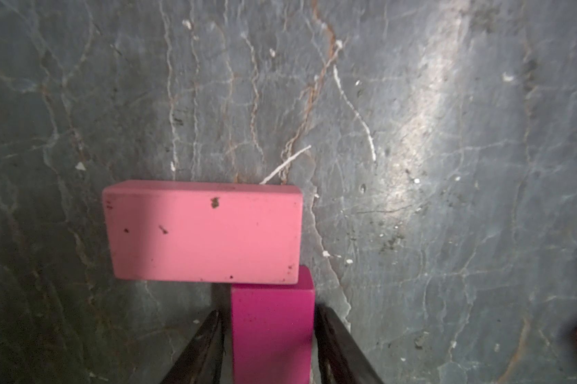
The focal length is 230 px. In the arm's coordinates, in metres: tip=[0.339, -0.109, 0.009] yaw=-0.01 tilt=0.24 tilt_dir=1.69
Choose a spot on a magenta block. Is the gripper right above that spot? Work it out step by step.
Magenta block: at (271, 338)
Going straight down, the gripper lands at: (270, 326)
Error right in the picture: about 0.001 m
Error up in the picture: about 0.008 m (measured in the arm's xy plane; from this camera angle, the point appears below the landing spot)
Picture right, in the arm's axes = (cos(yaw), sin(yaw)) = (cos(-0.01), sin(-0.01)) = (1.000, -0.010)
Picture up, in the arm's axes = (-sin(yaw), cos(yaw)) = (0.010, 1.000)
Move = error right * picture right + error up * picture up = 0.001 * (1.000, -0.010) + 0.008 * (0.010, 1.000) = (0.001, 0.008) m
Target = tip + move = (0.339, -0.109) + (0.001, 0.008) = (0.340, -0.101) m
Length of the move = sqrt(0.001^2 + 0.008^2) = 0.008 m
Lined up (within 0.02 m)? 0.008 < 0.02, so yes
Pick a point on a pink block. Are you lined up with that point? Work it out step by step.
Pink block: at (204, 231)
Going straight down, the gripper lands at: (270, 326)
Error right in the picture: about -0.019 m
Error up in the picture: about 0.045 m
Picture right, in the arm's axes = (cos(yaw), sin(yaw)) = (cos(-0.01), sin(-0.01)) = (1.000, -0.010)
Picture up, in the arm's axes = (-sin(yaw), cos(yaw)) = (0.010, 1.000)
Move = error right * picture right + error up * picture up = -0.019 * (1.000, -0.010) + 0.045 * (0.010, 1.000) = (-0.019, 0.045) m
Target = tip + move = (0.339, -0.109) + (-0.019, 0.045) = (0.320, -0.064) m
Length of the move = sqrt((-0.019)^2 + 0.045^2) = 0.049 m
Lined up (within 0.02 m)? 0.049 >= 0.02, so no
